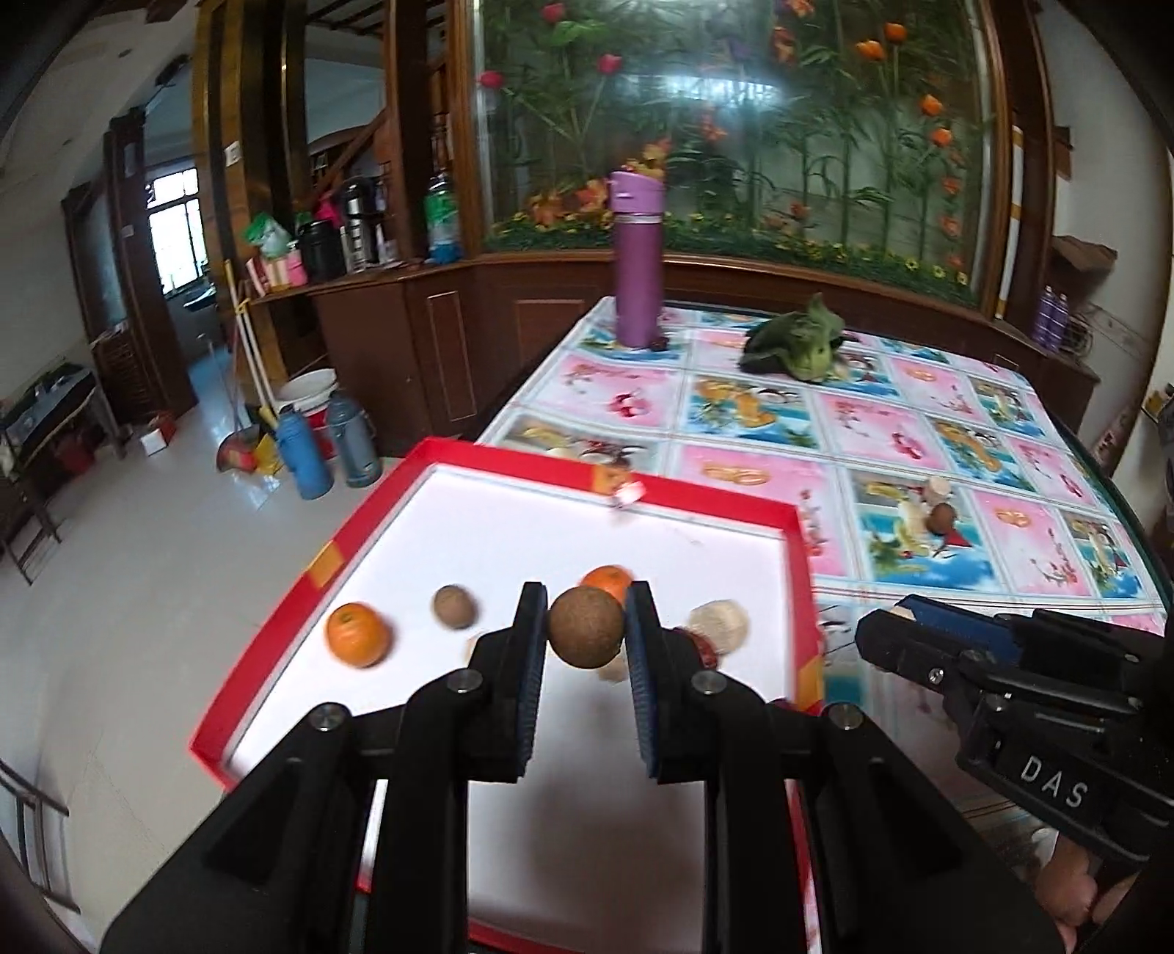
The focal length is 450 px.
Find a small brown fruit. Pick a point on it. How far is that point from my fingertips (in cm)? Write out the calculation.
Where the fingertips would meet: pixel (580, 601), depth ≈ 13.1 cm
Small brown fruit: pixel (453, 606), depth ≈ 20.3 cm
Forward = object depth - fingertip depth = 20.3 - 13.1 = 7.2 cm
Right of the fingertips ≈ -6.0 cm
Down from the fingertips ≈ 2.3 cm
Distance = √(forward² + right² + down²) = √(7.2² + (-6.0)² + 2.3²) = 9.7 cm
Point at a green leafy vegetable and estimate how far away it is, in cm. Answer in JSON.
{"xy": [797, 346], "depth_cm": 43.3}
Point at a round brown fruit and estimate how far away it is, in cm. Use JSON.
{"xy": [585, 628], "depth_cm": 10.1}
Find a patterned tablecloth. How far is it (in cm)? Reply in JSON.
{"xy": [918, 412], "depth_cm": 40.7}
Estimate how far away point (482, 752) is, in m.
0.064
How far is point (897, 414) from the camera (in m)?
0.401
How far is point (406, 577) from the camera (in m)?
0.238
